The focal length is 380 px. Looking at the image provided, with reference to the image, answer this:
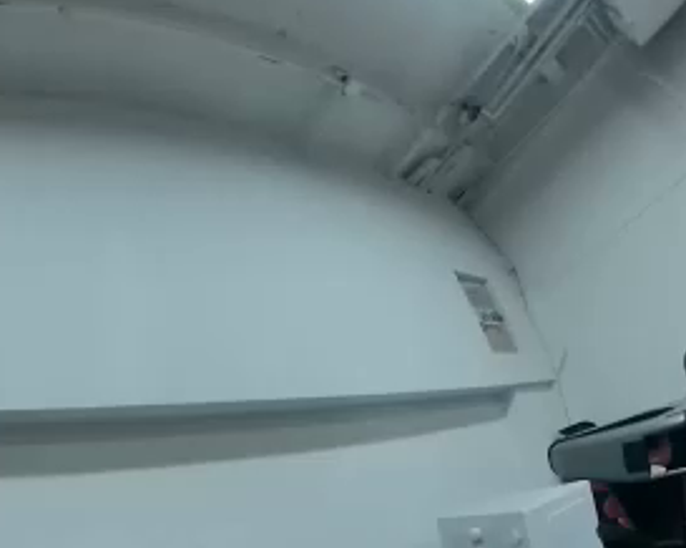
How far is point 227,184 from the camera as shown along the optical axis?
1.78 metres

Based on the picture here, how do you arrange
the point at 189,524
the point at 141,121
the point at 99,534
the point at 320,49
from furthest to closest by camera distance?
1. the point at 320,49
2. the point at 141,121
3. the point at 189,524
4. the point at 99,534

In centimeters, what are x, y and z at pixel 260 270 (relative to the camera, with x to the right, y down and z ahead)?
(-31.9, -2.1, 152.4)

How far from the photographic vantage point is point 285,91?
2.19m

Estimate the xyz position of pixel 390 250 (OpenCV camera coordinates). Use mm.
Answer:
(264, -132, 2291)

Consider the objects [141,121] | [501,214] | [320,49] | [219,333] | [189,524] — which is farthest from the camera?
[501,214]

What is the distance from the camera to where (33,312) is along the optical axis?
833 mm

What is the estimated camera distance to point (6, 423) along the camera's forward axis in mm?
691

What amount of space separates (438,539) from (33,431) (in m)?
1.67

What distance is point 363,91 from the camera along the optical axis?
232.6 centimetres

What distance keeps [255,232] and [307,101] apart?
1069 millimetres

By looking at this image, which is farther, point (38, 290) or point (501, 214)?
point (501, 214)

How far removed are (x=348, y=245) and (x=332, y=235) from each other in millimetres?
91

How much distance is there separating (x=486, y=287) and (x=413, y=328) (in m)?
1.16

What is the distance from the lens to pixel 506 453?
2198 mm

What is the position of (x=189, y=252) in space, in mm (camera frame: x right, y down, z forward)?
(-550, -96, 1358)

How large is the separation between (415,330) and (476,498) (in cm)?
88.4

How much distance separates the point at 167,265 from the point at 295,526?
1024 mm

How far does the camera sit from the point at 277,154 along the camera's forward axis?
226.2cm

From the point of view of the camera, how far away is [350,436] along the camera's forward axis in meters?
1.51

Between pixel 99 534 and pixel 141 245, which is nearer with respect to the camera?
pixel 99 534

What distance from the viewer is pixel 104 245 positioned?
1.14 m

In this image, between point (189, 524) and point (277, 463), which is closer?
point (189, 524)
